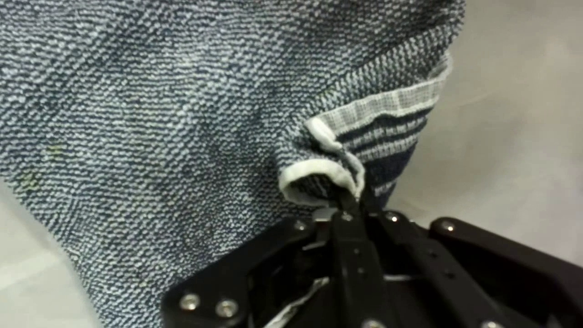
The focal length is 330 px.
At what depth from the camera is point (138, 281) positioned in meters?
0.175

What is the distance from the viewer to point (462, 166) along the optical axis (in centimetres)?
21.9

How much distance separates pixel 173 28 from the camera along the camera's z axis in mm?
150

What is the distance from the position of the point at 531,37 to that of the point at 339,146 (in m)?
0.151

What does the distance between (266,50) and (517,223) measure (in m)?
0.212

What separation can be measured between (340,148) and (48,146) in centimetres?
13.2

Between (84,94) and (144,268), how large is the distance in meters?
0.089

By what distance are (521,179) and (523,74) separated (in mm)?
70

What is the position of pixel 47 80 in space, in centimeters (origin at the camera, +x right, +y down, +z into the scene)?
(-10.5, -3.7, 14.4)

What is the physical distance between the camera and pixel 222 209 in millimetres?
174

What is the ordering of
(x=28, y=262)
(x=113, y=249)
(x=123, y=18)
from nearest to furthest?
(x=123, y=18) < (x=113, y=249) < (x=28, y=262)

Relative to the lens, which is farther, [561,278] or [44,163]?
[44,163]

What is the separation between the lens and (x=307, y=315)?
0.273 ft

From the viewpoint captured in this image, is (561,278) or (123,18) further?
(123,18)

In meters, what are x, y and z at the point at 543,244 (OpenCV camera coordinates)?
(0.183, 0.057, 0.243)

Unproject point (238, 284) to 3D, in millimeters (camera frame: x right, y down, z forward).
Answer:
(-14, 32, 91)

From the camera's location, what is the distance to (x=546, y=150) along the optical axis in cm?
22.5

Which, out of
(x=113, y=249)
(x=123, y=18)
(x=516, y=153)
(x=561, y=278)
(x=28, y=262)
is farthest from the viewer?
(x=516, y=153)

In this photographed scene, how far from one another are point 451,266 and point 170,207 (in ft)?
0.417

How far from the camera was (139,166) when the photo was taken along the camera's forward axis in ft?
0.511

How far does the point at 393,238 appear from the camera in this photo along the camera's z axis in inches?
4.38

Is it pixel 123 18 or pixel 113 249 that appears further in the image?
pixel 113 249

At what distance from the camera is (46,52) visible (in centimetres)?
14.2
